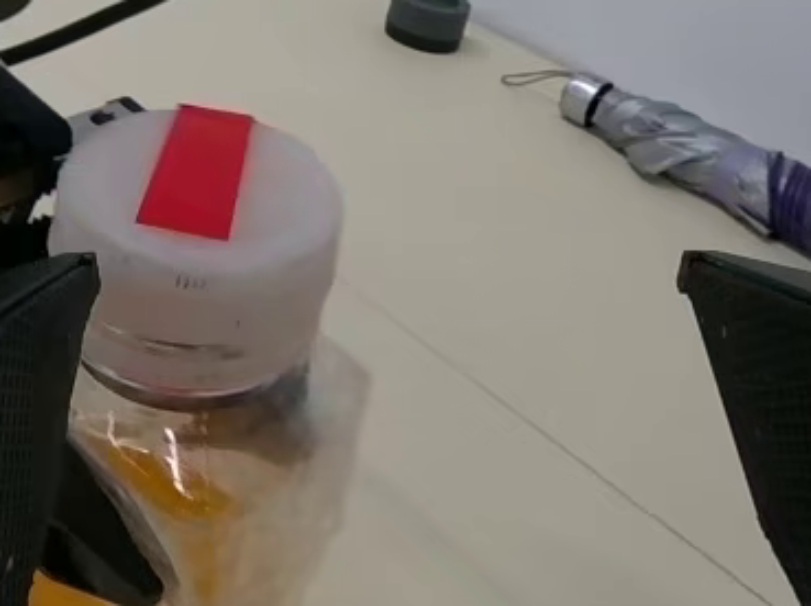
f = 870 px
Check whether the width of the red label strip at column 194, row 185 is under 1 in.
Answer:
Yes
